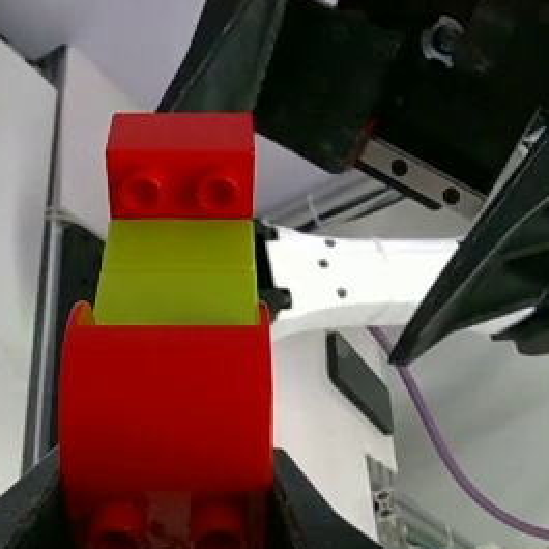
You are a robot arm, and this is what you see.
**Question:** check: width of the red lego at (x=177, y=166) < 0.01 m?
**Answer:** No.

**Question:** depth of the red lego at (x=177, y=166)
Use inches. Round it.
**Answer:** Approximately 6 in.

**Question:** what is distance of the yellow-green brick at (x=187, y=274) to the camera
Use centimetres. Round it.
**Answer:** Approximately 15 cm.

